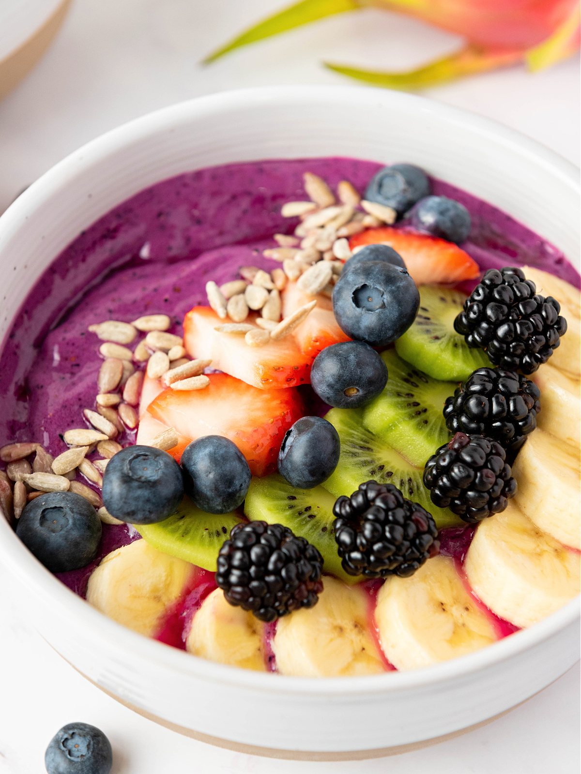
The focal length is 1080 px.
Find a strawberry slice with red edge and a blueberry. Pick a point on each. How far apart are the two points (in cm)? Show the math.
Strawberry slice with red edge: pixel (226, 418), depth: about 23.1 cm
Blueberry: pixel (375, 303), depth: about 22.8 cm
Gap in the image plane: about 4.0 cm
Depth gap = 23.1 - 22.8 = 0.3 cm
Distance = sqrt(gap in the image plane^2 + depth gap^2) = sqrt(4.0^2 + 0.3^2) = 4.0 cm
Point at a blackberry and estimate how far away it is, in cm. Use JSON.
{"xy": [511, 320], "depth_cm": 22.3}
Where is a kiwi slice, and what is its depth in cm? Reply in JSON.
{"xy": [377, 466], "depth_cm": 22.5}
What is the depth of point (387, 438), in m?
0.23
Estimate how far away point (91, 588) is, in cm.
21.9
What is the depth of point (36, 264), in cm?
25.6
